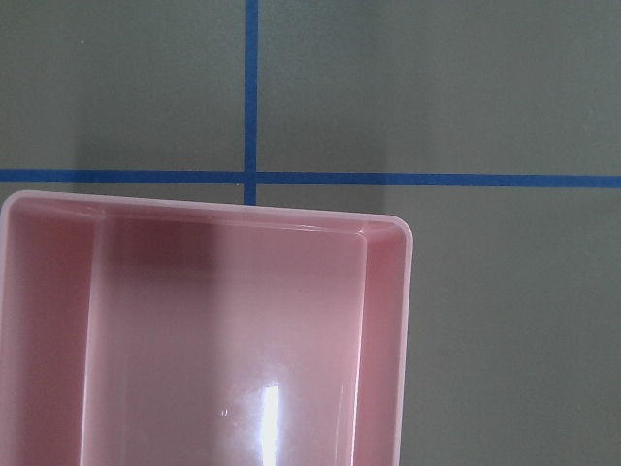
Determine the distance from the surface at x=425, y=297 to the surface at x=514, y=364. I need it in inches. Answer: Roughly 3.8 in.
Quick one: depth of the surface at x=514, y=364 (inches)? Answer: Close to 15.0 in.
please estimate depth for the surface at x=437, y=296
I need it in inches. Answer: Looks like 14.9 in.
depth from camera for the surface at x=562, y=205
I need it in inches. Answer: About 15.1 in.
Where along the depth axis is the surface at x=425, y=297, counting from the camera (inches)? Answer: Its depth is about 14.9 in.
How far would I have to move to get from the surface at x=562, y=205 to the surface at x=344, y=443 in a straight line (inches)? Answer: I get 10.7 in.
